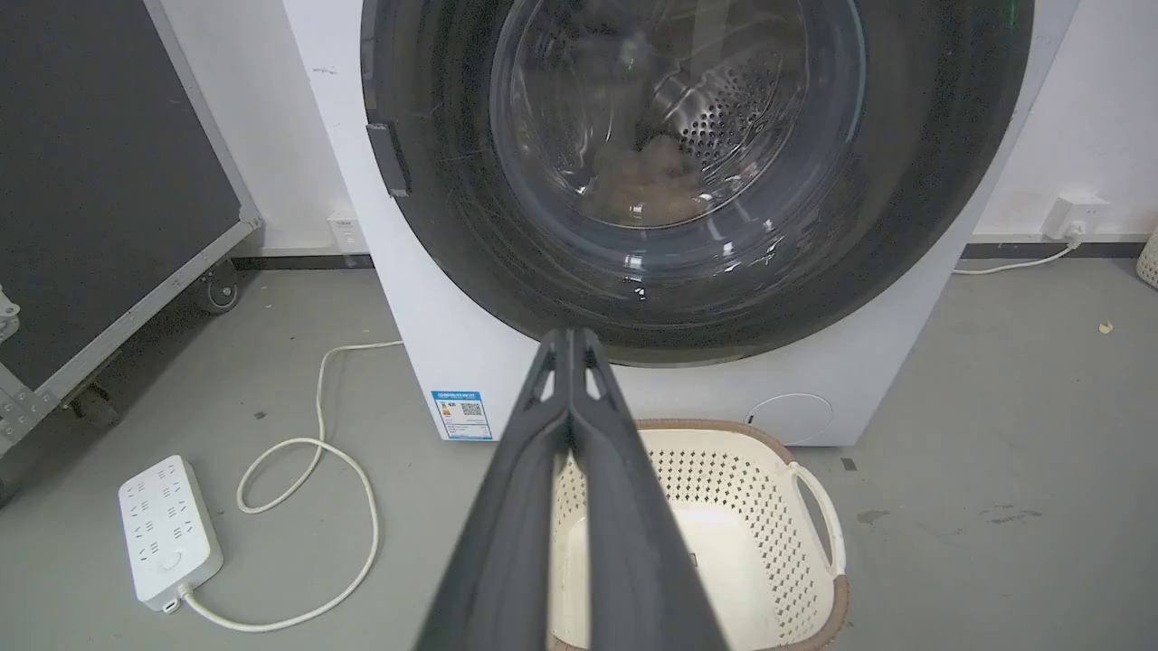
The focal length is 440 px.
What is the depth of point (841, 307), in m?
0.413
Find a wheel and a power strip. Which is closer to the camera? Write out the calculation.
Wheel: pixel (94, 410), depth ≈ 75.2 cm
Power strip: pixel (175, 552), depth ≈ 56.5 cm
Comparison: 56.5 < 75.2
Answer: power strip
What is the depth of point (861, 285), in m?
0.396
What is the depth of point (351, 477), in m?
0.671
